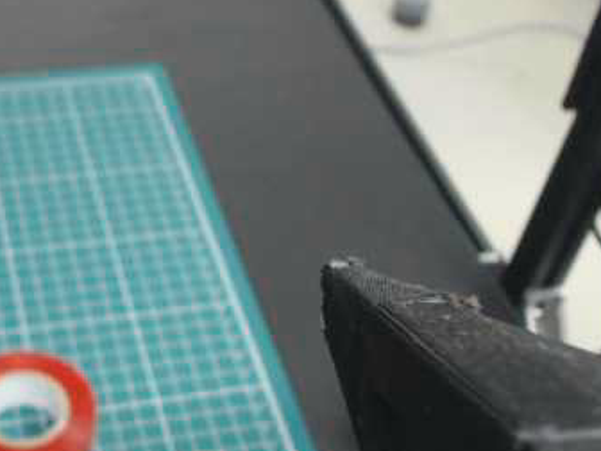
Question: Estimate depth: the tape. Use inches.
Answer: 18.4 inches.

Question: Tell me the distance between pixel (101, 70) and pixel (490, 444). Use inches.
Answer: 22.7 inches.

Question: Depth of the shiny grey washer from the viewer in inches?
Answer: I can't tell, because I don't see any shiny grey washer.

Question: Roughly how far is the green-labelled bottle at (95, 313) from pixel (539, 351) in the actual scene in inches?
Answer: I can't see the green-labelled bottle here.

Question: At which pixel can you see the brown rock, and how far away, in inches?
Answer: I don't see the brown rock anywhere in the frame.

